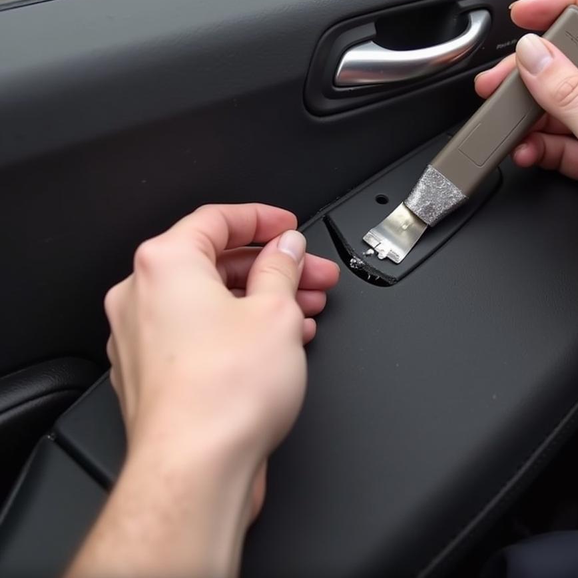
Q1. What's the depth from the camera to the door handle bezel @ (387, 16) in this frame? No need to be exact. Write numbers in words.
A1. twenty-three inches

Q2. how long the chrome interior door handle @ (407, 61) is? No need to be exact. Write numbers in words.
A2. three inches

